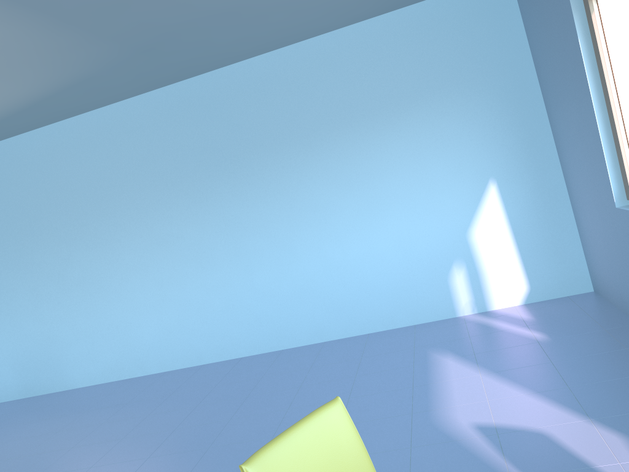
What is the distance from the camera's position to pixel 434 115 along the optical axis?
433 cm

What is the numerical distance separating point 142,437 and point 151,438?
0.29 feet

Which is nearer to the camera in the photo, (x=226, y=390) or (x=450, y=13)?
(x=226, y=390)

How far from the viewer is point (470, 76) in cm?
428

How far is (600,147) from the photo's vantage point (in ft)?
10.3

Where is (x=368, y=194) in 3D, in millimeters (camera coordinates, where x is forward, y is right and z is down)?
(4446, 439, -338)

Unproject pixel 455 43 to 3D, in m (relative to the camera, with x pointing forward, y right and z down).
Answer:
(4.30, 1.11, -1.52)

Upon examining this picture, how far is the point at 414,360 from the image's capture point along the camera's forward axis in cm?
361

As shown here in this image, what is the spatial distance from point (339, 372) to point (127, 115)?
3.00 metres

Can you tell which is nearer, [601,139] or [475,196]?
[601,139]

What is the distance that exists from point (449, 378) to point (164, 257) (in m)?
2.82

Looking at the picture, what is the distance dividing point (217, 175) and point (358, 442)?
3642mm

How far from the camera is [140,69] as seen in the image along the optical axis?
4.20m

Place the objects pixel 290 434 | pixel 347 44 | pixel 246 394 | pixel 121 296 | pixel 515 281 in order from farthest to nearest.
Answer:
pixel 121 296
pixel 347 44
pixel 515 281
pixel 246 394
pixel 290 434

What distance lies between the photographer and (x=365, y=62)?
4.46 m

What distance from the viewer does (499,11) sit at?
167 inches

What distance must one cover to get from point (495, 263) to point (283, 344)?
1894 mm

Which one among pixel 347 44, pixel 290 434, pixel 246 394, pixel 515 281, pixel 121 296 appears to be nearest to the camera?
pixel 290 434

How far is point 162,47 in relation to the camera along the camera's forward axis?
383 cm

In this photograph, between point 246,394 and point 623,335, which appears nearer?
point 623,335

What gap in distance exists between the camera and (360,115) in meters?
4.47

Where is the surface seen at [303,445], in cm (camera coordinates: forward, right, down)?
(130, -3, 50)

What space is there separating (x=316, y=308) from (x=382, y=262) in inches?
27.3
